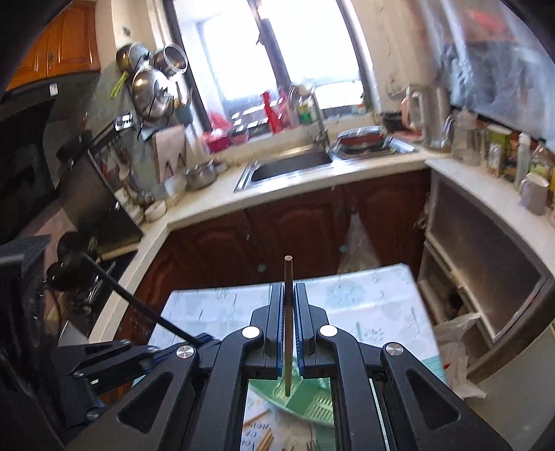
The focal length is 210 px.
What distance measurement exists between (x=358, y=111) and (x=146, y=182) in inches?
68.14

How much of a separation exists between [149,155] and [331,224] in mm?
1226

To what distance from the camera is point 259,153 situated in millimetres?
1600

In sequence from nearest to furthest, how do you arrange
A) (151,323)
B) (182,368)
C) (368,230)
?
(182,368) → (151,323) → (368,230)

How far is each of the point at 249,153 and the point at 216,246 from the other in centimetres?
87.1

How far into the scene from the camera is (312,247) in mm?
1138

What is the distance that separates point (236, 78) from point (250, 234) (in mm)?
1450

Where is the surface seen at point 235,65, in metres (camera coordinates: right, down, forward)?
(-0.432, -1.526, 1.368)

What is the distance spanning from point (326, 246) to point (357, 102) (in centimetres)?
130.9

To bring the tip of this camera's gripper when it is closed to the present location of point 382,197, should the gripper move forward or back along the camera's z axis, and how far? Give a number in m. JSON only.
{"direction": "forward", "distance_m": 0.862}

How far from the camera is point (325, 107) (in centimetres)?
152.5

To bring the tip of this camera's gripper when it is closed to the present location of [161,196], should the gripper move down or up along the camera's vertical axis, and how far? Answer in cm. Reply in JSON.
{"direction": "up", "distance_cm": 32.0}

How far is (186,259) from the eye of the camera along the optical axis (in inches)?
47.07

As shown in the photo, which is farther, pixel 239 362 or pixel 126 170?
pixel 126 170

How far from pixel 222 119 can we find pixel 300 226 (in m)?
1.339

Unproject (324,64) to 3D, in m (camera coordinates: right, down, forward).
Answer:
(0.337, -1.461, 1.318)

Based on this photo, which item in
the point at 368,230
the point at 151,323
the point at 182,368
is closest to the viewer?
the point at 182,368

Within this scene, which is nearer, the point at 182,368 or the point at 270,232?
the point at 182,368

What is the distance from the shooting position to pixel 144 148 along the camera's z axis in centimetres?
108.3

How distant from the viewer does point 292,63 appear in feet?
4.383

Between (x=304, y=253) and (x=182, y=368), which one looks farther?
(x=304, y=253)

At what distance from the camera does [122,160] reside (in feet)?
3.567

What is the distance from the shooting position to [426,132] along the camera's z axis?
83.2 centimetres

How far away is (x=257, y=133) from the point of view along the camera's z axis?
5.437ft

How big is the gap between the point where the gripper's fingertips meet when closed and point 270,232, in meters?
0.969

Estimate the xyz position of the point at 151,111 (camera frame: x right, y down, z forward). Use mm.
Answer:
(-864, -822, 984)

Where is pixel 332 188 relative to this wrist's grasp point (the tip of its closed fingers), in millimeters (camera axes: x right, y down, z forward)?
(225, -273, 852)
